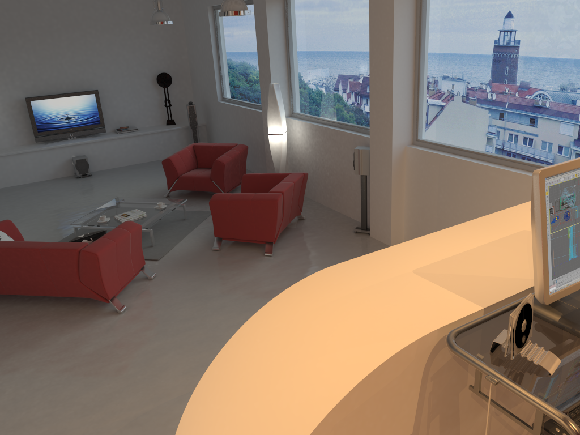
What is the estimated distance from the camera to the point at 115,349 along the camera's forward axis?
14.5 feet

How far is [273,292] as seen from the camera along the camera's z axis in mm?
5178

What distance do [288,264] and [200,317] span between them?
134cm

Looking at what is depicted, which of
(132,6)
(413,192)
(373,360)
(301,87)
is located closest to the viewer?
(373,360)

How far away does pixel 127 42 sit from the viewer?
10526mm

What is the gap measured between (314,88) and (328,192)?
153 centimetres

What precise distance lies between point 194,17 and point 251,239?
6.29 meters

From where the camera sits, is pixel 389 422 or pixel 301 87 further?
pixel 301 87

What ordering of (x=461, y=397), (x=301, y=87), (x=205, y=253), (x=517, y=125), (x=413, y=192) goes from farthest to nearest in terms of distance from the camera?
(x=301, y=87) → (x=205, y=253) → (x=413, y=192) → (x=517, y=125) → (x=461, y=397)

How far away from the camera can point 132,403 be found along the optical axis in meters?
3.74

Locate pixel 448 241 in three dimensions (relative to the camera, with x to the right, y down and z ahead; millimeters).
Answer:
(614, 91, 1940)

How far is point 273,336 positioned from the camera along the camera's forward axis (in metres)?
1.57

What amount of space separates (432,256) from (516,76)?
131 inches

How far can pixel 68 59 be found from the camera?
33.0ft

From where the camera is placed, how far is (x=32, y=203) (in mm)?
8570

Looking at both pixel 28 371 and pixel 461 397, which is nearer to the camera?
pixel 461 397

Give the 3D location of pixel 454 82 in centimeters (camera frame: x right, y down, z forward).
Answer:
(166, -136, 507)

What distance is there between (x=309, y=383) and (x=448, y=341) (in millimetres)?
392

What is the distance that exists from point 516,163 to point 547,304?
3.67m

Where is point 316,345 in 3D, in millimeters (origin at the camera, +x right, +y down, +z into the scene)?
(76, 372, 1458)

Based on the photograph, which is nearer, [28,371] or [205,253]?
[28,371]

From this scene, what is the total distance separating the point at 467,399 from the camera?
158 cm

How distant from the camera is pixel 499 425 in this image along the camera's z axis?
1.72 metres
